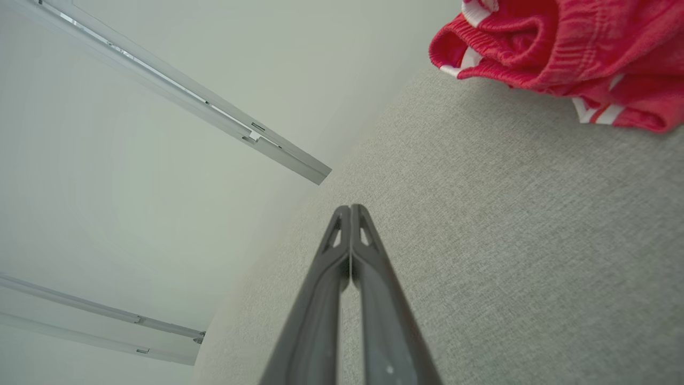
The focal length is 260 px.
(1) what depth is the surface at (428,224) at
Answer in cm.
Solution: About 21.1cm.
(2) Estimate the camera's range to the surface at (430,282). Answer in cm.
Solution: Roughly 18.7cm from the viewpoint.
(3) Let me check the distance from the surface at (80,34) to the surface at (438,246). Answer in cm.
Solution: I get 83.8cm.
(4) Tell me the depth offset from the surface at (565,330) to the surface at (438,246). Answer in cm.
Solution: It's 7.4cm farther away.
(5) What's the distance from my viewpoint to the surface at (329,135)? Answer in cm.
Solution: That's 73.2cm.
(6) Compare the depth of the surface at (318,206) and the surface at (80,34). Which is farther?
Solution: The surface at (80,34) is more distant.
